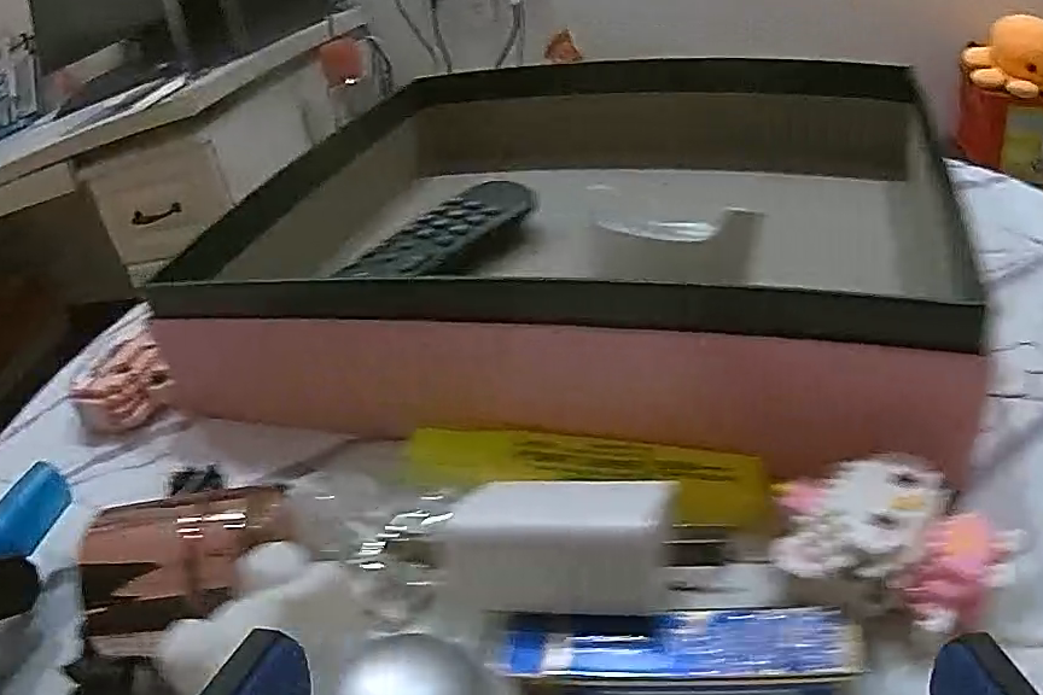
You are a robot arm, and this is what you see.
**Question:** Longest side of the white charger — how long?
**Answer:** 0.049 m.

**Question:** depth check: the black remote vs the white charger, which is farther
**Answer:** The black remote.

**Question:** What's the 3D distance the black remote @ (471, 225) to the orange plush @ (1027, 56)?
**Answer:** 0.995 m.

